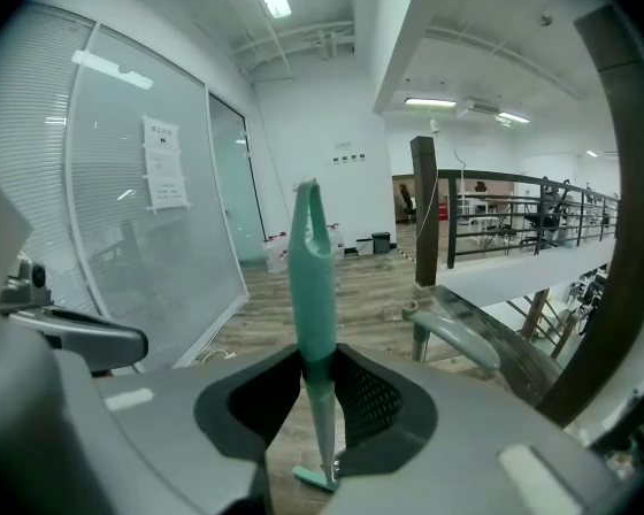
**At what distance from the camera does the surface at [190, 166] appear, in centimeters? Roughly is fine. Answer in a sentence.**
The range from the camera to the surface at [190, 166] is 113 cm.

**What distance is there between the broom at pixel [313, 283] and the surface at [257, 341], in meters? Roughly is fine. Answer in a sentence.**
The broom at pixel [313, 283] and the surface at [257, 341] are 1.28 m apart.

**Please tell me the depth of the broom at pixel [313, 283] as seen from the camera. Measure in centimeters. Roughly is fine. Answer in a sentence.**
Relative to the camera, the broom at pixel [313, 283] sits at a depth of 9 cm.

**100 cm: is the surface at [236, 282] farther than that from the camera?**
yes

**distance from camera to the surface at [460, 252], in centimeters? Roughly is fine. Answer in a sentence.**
The camera is separated from the surface at [460, 252] by 145 cm.

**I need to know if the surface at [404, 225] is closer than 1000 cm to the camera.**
yes

